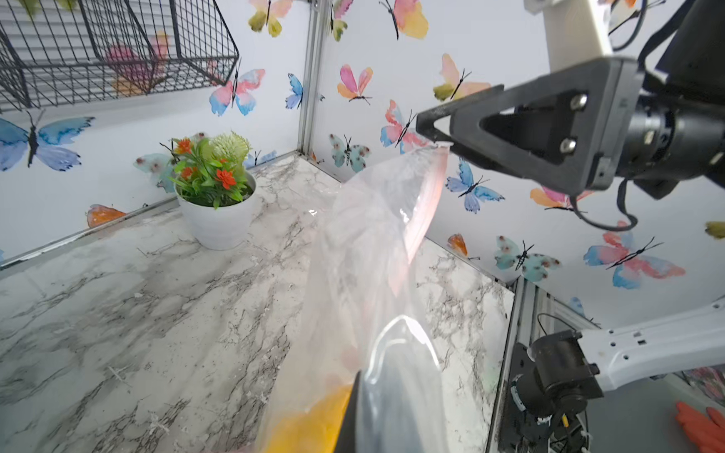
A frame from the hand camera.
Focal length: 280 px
What distance is the spot at pixel [488, 67] from the camera at?
Answer:
It's 561 mm away.
Is the spot at pixel [230, 333] less than 600 mm from the camera? Write 1 for yes and 0 for no.
Answer:
1
Which is further off, the spot at pixel [272, 21] or the spot at pixel [230, 366]?
Answer:
The more distant is the spot at pixel [272, 21].
please estimate depth for the spot at pixel [699, 336]
Answer:
The depth is 324 mm.
